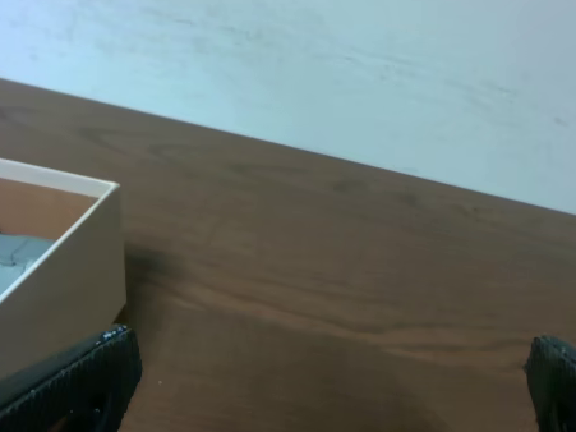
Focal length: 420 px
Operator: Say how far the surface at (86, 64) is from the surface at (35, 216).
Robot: roughly 407 mm
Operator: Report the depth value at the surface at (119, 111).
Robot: roughly 617 mm
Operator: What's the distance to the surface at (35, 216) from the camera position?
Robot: roughly 285 mm
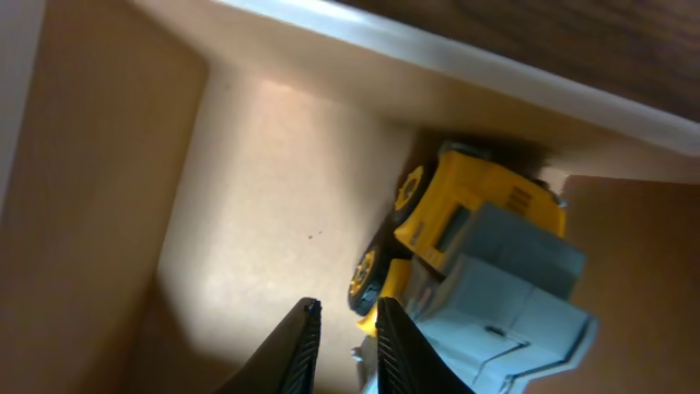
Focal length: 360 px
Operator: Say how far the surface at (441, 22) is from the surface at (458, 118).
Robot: roughly 71 mm
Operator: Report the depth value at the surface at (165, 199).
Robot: roughly 165 mm
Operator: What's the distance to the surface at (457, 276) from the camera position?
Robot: roughly 97 mm
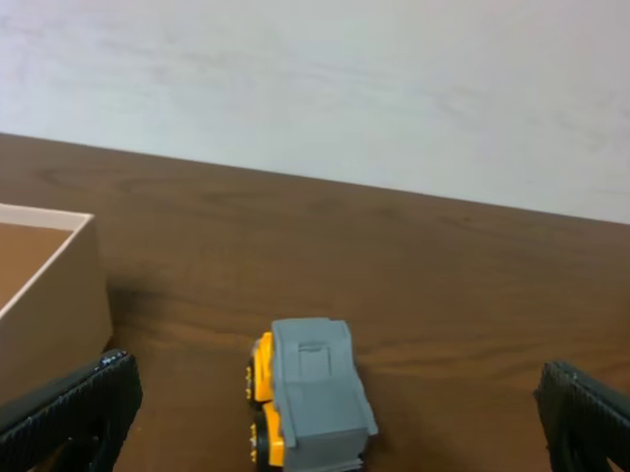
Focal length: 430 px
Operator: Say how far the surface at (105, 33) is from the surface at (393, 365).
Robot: roughly 518 mm
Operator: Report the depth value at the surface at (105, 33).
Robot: roughly 535 mm
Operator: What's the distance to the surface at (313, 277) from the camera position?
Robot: roughly 414 mm
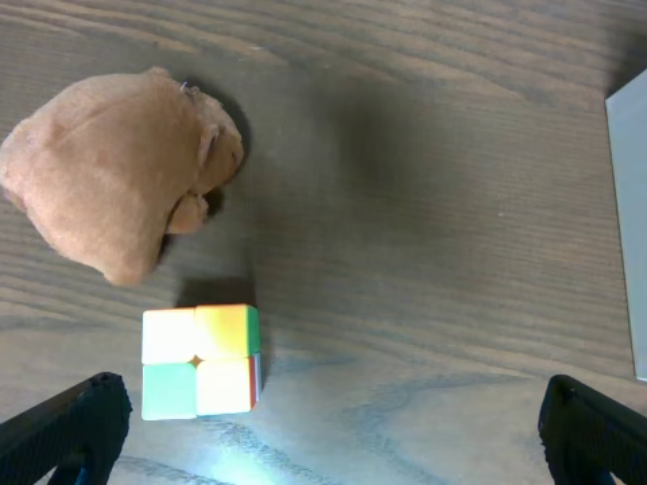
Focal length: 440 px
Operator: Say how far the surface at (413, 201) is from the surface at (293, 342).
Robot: roughly 114 mm
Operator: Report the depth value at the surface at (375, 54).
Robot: roughly 293 mm
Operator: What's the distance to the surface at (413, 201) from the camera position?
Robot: roughly 274 mm
